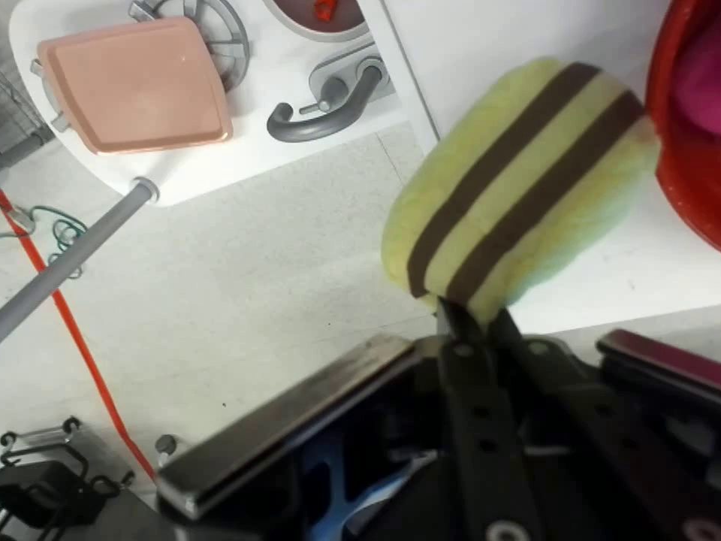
Measured from the camera, the spot at pixel (x=371, y=221) is one hundred twenty-seven centimetres away.
In terms of distance to the camera, between the spot at pixel (x=607, y=455) and the spot at pixel (x=336, y=405) the larger belongs to the spot at pixel (x=336, y=405).
From the lens, the spot at pixel (x=162, y=61) is about sixty-four centimetres away.
In the comparison between the spot at pixel (x=373, y=328) and the spot at pixel (x=542, y=500), the closer to the camera is the spot at pixel (x=542, y=500).
The distance between the camera and the spot at pixel (x=584, y=518) comes out to eight centimetres.
The real-world distance between the spot at pixel (x=371, y=221) and the spot at pixel (x=542, y=500) is approximately one hundred twenty centimetres.
The distance separating the spot at pixel (x=162, y=61) and the spot at pixel (x=584, y=518) is roughly sixty-seven centimetres.
